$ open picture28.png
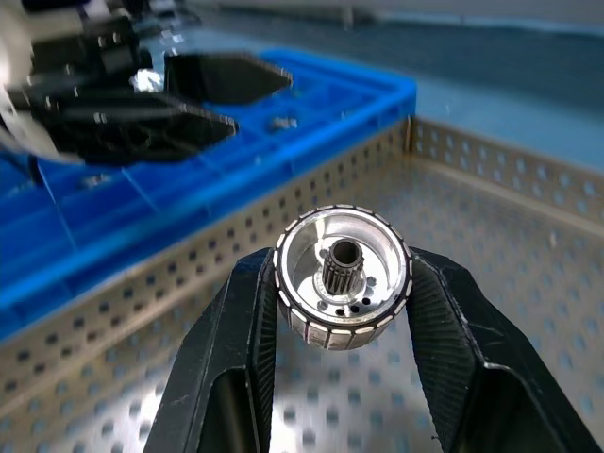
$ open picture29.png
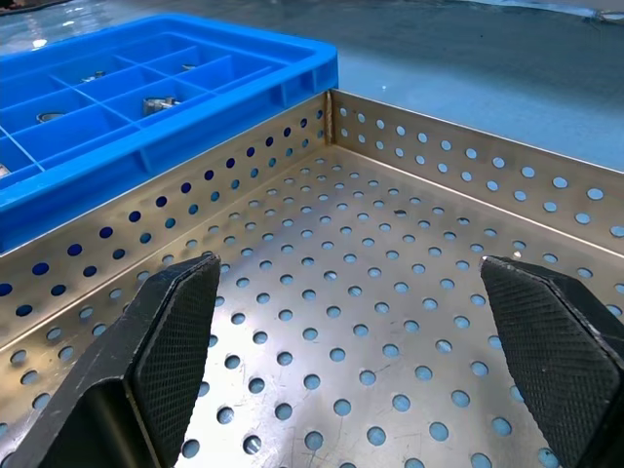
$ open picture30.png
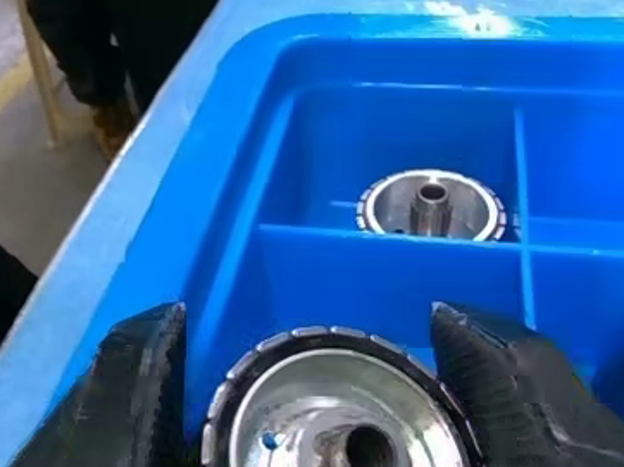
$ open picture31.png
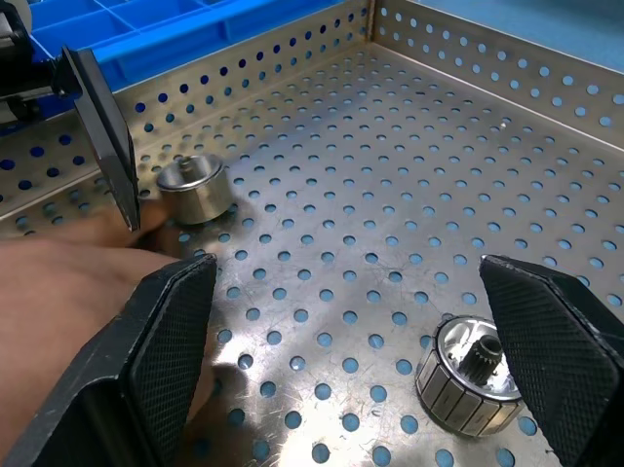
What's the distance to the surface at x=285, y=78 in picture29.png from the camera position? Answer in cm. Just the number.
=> 22.6
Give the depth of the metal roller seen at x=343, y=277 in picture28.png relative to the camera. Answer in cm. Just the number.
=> 8.2
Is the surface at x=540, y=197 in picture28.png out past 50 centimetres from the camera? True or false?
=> false
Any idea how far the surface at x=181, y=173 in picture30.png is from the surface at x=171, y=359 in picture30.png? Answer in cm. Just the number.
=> 6.4
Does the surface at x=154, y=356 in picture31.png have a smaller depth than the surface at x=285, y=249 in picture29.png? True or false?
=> true
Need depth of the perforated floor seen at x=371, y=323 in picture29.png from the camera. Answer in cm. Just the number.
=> 16.4
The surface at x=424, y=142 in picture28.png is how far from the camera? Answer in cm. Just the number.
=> 32.4
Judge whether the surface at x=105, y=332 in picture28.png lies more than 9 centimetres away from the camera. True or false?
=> true
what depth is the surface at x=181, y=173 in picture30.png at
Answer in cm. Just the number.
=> 13.8
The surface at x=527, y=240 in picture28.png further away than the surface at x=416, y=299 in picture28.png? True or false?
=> true
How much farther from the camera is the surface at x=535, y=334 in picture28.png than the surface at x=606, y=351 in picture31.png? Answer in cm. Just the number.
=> 13.0
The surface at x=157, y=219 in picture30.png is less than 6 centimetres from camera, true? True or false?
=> false
